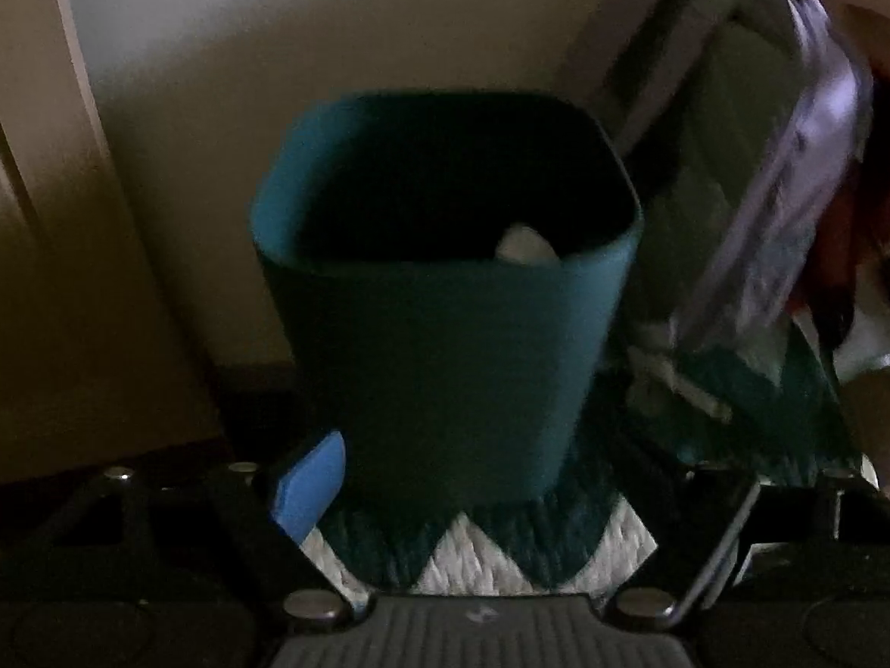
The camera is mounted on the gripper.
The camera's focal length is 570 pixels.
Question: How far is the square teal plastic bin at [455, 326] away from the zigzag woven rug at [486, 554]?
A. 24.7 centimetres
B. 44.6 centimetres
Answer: A. 24.7 centimetres

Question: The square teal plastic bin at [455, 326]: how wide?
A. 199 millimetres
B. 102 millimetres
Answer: A. 199 millimetres

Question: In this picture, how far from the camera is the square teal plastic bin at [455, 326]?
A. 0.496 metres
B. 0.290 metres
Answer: B. 0.290 metres

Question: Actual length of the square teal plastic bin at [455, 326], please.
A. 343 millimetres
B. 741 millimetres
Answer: A. 343 millimetres

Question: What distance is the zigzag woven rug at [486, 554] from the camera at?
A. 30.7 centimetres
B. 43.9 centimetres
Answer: B. 43.9 centimetres

